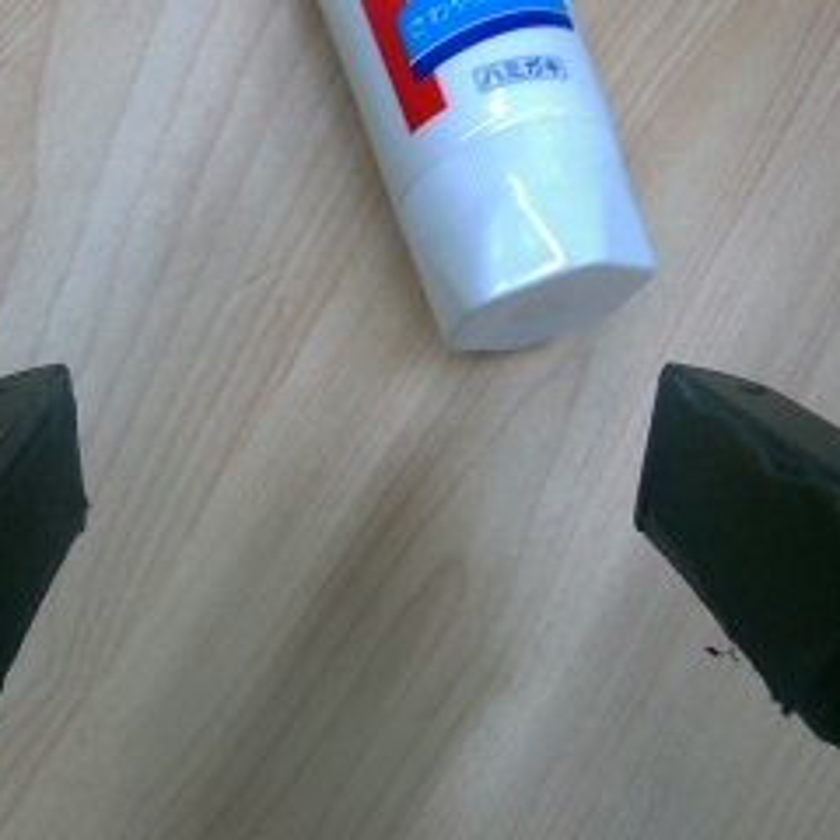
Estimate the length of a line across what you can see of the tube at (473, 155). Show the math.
Real span ≈ 3.7 cm
Opposite edges: (386, 187), (603, 108)
Span in the image = sqrt((603 - 386)^2 + (187 - 108)^2) = 231 px
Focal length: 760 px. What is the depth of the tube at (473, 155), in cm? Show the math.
Distance = focal length * real span / span in the image = 760 * 3.7 / 231 = 12.2 cm
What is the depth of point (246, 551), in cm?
14.8
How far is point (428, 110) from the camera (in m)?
0.124
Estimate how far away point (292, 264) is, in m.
0.155
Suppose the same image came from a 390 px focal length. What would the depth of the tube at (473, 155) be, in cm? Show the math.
Distance = focal length * real span / span in the image = 390 * 3.7 / 231 = 6.2 cm
